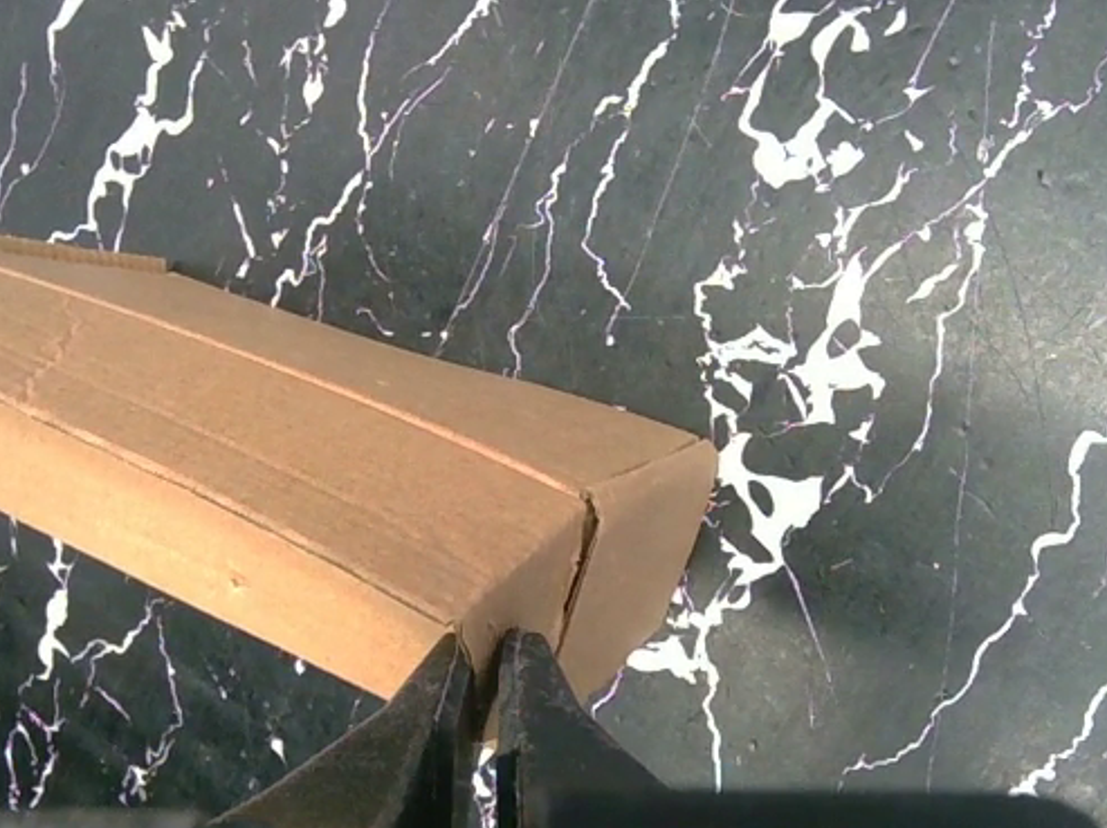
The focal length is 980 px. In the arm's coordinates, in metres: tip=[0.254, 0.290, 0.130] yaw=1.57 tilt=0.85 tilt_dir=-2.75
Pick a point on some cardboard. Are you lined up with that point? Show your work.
Cardboard: pixel (371, 497)
Going straight down, the gripper lands at: (660, 570)
Offset right in the image ≈ -0.025 m
Offset up in the image ≈ 0.024 m
Image right, in the arm's axes = (cos(yaw), sin(yaw)) = (cos(1.57), sin(1.57)) = (0.001, 1.000)
Image up, in the arm's axes = (-sin(yaw), cos(yaw)) = (-1.000, 0.001)
Move = offset right × image right + offset up × image up = -0.025 × (0.001, 1.000) + 0.024 × (-1.000, 0.001) = (-0.024, -0.025) m
Goal = tip + move = (0.254, 0.290) + (-0.024, -0.025) = (0.230, 0.265) m
Length of the move = √((-0.024)² + (-0.025)²) = 0.035 m
Lined up (within 0.02 m)? 0.035 ≥ 0.02, so no
